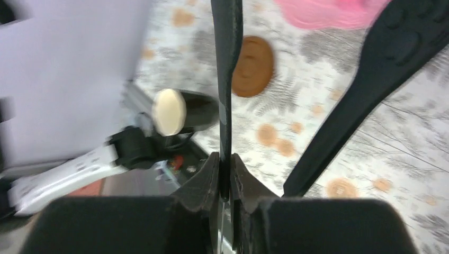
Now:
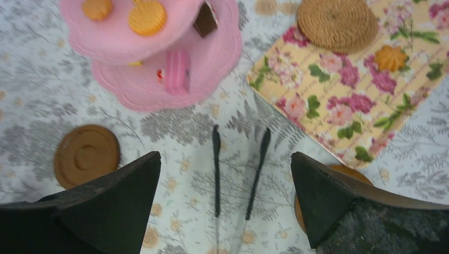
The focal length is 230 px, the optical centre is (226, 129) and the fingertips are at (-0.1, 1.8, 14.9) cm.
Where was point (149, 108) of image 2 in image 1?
[311, 25]
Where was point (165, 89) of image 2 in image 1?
[337, 3]
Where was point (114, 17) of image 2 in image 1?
out of view
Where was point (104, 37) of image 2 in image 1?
out of view
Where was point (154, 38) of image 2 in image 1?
out of view
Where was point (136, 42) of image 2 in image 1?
out of view
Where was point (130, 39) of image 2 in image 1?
out of view
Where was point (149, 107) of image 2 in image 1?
[312, 23]
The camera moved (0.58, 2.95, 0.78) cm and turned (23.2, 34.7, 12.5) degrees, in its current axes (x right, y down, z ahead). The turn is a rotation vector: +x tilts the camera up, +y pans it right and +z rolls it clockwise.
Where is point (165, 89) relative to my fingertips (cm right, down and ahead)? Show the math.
In image 1: (337, 3)
Lens distortion: small
Without the rotation = (337, 3) rotated by (-23.2, -34.7, -12.5) degrees = (170, 109)
Disparity in y = 109 - 89 = 20 px
Pixels from centre = 109 - 129 = -20 px
Depth = (focal length * move down - pixels from centre * move ahead) / disparity = (230 * 2.95 - (-20) * 0.78) / 20 = (678.5 - (-15.6)) / 20 = 694.1 / 20 = 34.7 cm
Right of the camera = (x - centre x) * depth / focal length = (165 - 226) * 34.7 / 230 = -9.2 cm
Down from the camera = (y - centre y) * depth / focal length = (89 - 129) * 34.7 / 230 = -6.0 cm
From the fingertips = (right, down, depth) - fingertips = (-9.2, -6.0, 34.7) - (-0.1, 1.8, 14.9) = (-9.1, -7.8, 19.8) cm
Would the fingertips close on that exact spot? no
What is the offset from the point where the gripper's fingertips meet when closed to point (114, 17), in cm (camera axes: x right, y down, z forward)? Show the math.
In image 1: out of view, so can't triangulate
Estimated depth ~ 29.2 cm
Right of the camera ~ -14.5 cm
Down from the camera ~ -14.4 cm
From the fingertips = (right, down, depth) - fingertips = (-14.5, -14.4, 29.2) - (-0.1, 1.8, 14.9) = (-14.4, -16.2, 14.3) cm
Would the fingertips close on that exact spot? no
